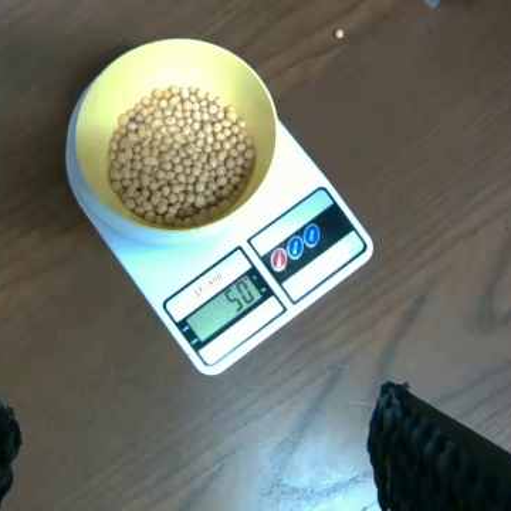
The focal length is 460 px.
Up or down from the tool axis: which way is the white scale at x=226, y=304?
down
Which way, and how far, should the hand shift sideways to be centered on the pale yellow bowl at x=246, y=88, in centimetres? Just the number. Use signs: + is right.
3
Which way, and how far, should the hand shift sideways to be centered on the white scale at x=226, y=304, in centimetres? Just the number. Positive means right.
2
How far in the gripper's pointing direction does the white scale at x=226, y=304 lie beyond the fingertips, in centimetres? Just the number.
20
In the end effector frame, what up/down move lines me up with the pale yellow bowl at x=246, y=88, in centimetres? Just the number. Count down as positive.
-4
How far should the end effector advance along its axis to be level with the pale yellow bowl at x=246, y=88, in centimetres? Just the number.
23
